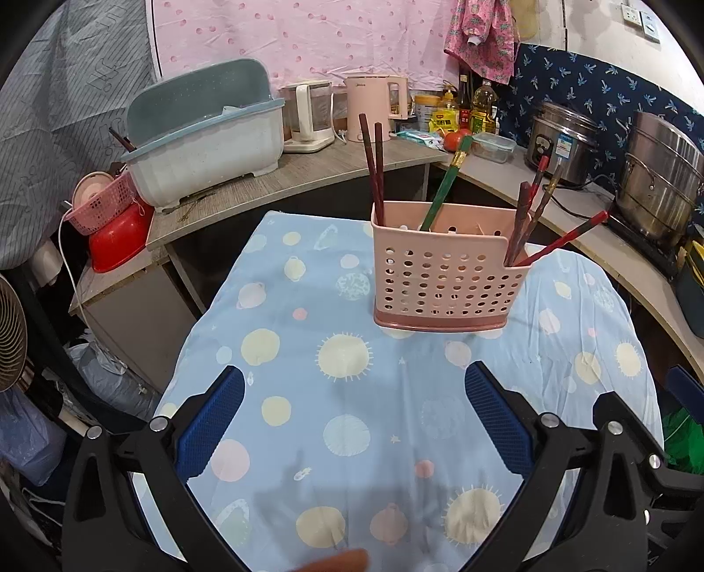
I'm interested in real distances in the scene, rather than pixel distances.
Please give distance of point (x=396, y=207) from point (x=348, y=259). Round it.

Roughly 16 cm.

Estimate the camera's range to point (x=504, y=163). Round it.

Roughly 75 cm.

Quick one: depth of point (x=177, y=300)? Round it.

Roughly 60 cm.

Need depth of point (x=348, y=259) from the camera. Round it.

Roughly 44 cm.

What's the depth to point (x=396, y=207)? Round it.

Roughly 30 cm.

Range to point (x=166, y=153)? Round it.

Roughly 43 cm.

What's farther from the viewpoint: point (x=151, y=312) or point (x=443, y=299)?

Point (x=151, y=312).

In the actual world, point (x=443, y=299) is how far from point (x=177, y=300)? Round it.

Roughly 64 cm.

